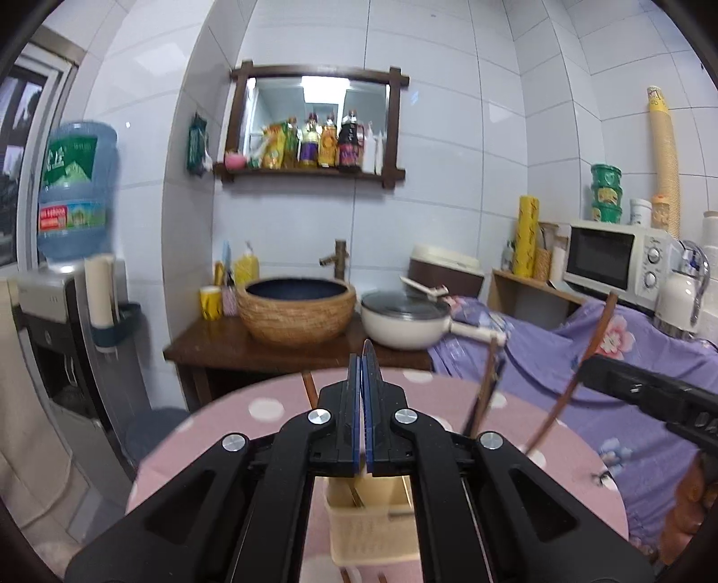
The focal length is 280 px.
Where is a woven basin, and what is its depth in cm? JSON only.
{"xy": [296, 310], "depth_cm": 70.6}
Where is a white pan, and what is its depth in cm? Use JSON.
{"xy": [406, 321], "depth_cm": 74.4}
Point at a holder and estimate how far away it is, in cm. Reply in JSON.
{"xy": [368, 525], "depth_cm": 16.4}
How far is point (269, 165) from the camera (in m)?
0.922
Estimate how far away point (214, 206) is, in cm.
100.2
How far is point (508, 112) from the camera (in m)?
1.067
